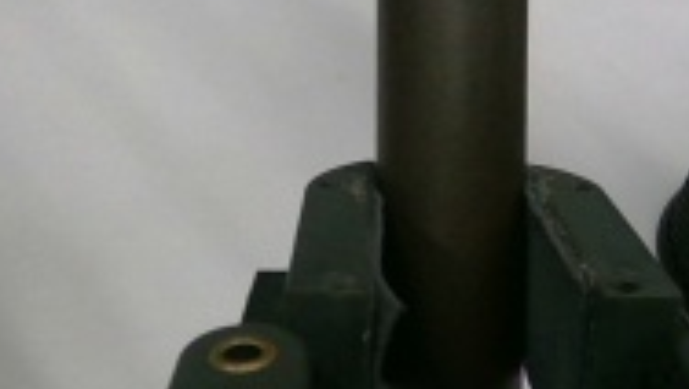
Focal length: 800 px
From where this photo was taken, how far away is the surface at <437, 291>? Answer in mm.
78mm
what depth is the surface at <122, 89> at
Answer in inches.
11.1in
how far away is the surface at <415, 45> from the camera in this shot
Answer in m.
0.079m
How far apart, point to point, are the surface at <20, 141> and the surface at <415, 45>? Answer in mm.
215mm
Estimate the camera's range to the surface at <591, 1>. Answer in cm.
33.5cm
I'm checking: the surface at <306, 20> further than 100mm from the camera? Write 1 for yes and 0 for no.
1
